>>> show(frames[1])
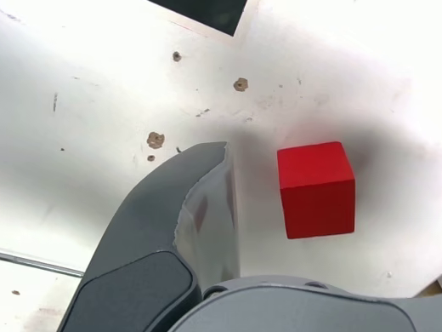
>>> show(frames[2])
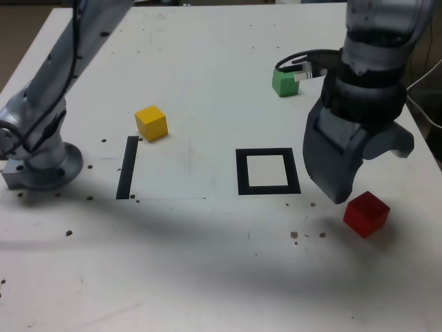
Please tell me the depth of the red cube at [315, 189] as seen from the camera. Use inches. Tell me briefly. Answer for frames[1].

Estimated at 6.8in.

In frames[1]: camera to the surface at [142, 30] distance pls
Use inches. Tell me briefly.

It's 7.0in away.

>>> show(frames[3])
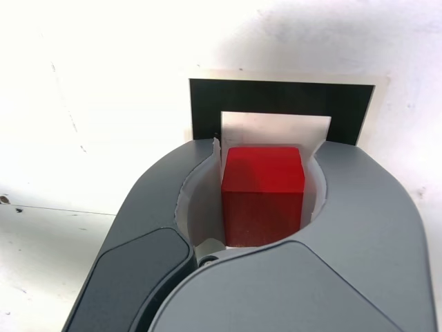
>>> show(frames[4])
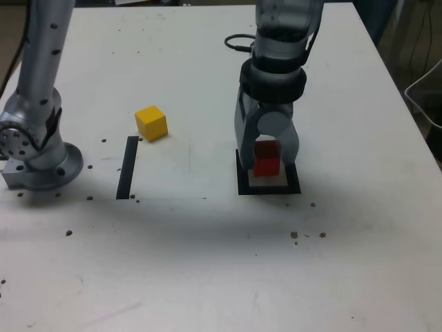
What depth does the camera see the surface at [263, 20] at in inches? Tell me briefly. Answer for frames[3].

It's roughly 5.0in from the lens.

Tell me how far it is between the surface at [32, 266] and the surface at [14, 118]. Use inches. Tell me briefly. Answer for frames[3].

6.9in or so.

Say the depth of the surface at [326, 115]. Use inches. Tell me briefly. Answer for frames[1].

It's 7.7in away.

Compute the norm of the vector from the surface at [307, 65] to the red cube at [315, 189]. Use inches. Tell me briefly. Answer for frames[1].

Best guess: 2.6in.

